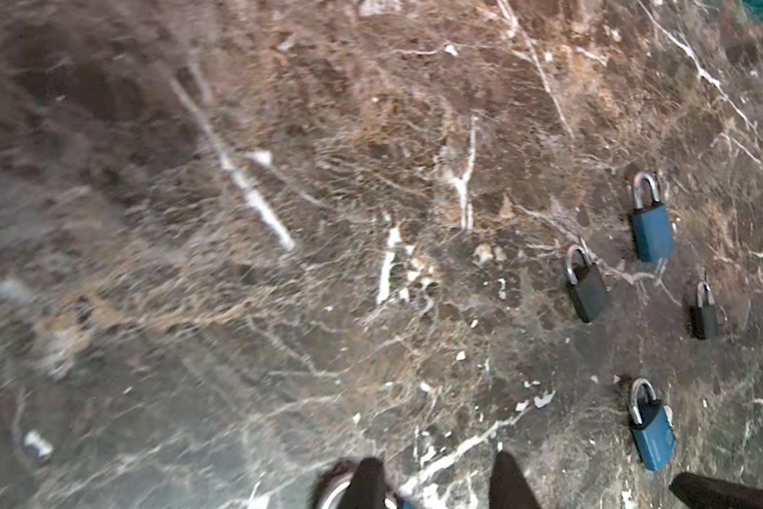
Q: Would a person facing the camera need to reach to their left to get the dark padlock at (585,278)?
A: Yes.
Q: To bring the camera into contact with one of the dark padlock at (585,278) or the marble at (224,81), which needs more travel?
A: The dark padlock.
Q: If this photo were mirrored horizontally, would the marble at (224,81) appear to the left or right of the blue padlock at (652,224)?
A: Right.
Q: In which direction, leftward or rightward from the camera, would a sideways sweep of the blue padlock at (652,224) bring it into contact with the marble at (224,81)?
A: Leftward.
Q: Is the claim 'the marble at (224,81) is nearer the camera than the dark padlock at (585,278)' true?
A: Yes.
